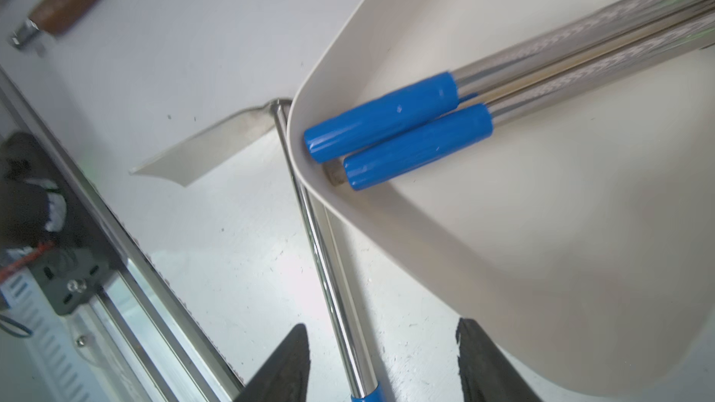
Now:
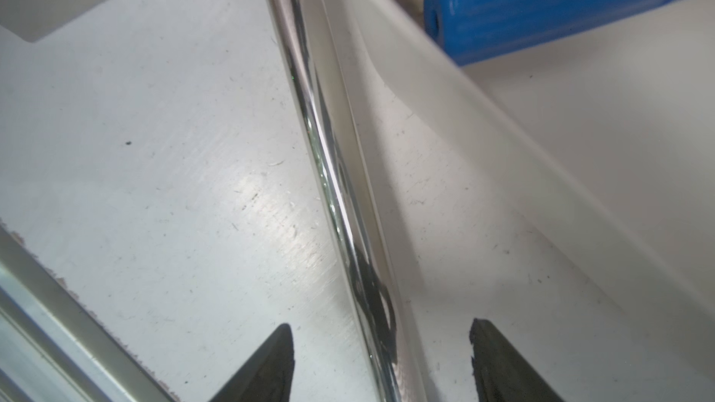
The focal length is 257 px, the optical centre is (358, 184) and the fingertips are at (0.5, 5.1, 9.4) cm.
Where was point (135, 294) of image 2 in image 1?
[219, 310]
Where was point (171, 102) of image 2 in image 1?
[243, 208]
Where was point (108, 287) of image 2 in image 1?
[206, 307]
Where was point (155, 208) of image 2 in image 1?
[233, 262]
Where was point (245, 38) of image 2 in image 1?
[278, 175]
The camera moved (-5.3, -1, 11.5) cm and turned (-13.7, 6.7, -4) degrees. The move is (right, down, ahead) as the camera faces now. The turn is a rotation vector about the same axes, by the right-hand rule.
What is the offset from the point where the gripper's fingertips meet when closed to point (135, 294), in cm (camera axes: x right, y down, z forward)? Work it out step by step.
Same point in image 1: (219, 310)
Lens distortion: small, but non-square pixels can throw off triangulation
Estimated depth ≈ 12.9 cm
Right of the camera ≈ -11.3 cm
Down from the camera ≈ 5.2 cm
Offset = (right, down, depth) − fingertips = (-11.3, 5.2, 12.9) − (0.5, 5.1, 9.4) = (-11.8, 0.1, 3.5) cm
Between the fingers? no
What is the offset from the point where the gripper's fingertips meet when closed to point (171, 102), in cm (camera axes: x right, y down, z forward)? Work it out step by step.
Same point in image 1: (243, 208)
Lens distortion: small, but non-square pixels can throw off triangulation
Estimated depth ≈ 12.4 cm
Right of the camera ≈ -9.1 cm
Down from the camera ≈ -3.7 cm
Offset = (right, down, depth) − fingertips = (-9.1, -3.7, 12.4) − (0.5, 5.1, 9.4) = (-9.6, -8.8, 3.0) cm
Between the fingers? no
